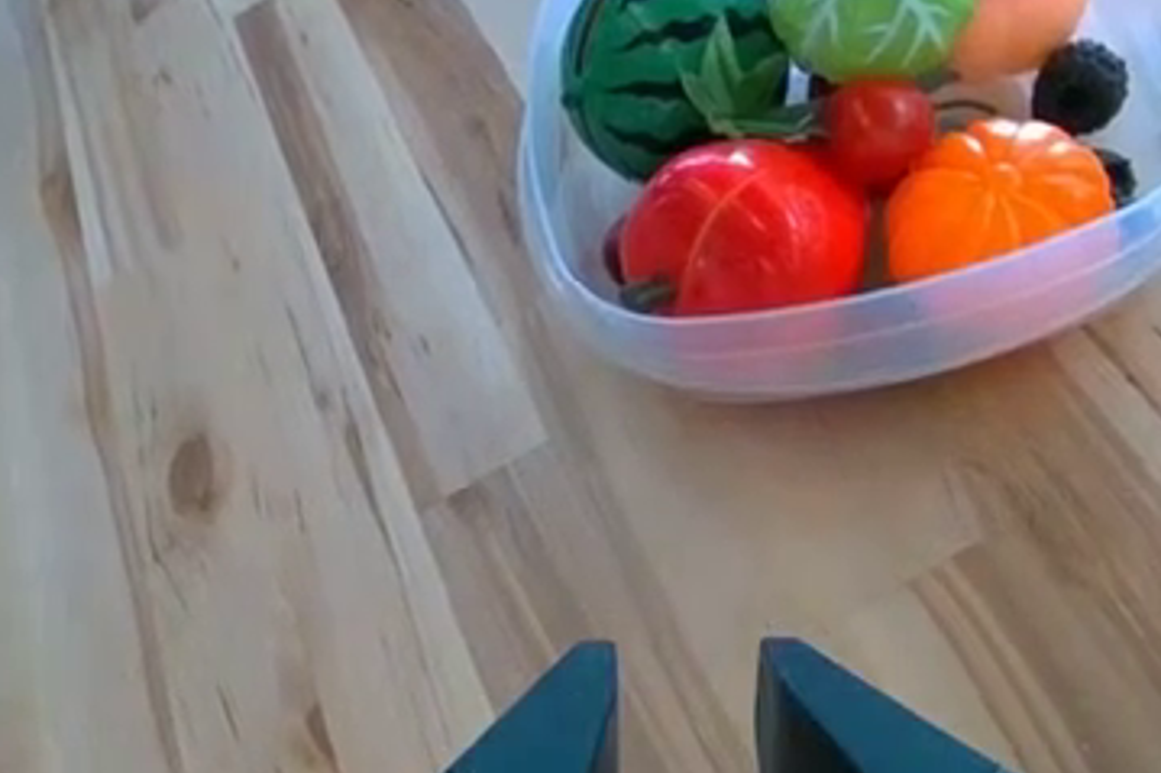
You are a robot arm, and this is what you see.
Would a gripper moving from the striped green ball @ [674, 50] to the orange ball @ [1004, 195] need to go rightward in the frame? Yes.
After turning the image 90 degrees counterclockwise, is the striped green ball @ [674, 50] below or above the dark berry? Below.
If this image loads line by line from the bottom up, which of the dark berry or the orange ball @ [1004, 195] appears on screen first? The orange ball.
